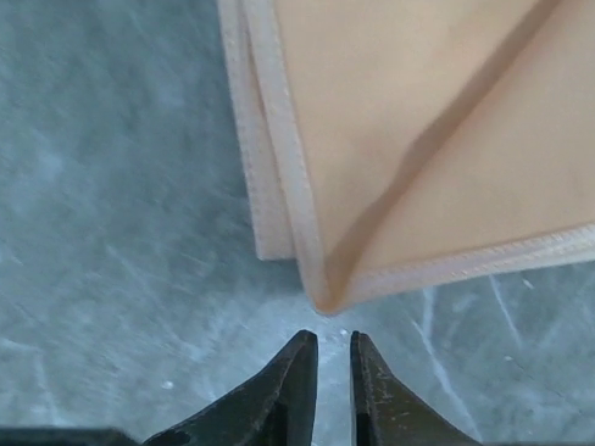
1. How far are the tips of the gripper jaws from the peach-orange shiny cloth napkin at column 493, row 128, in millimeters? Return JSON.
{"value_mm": 76}
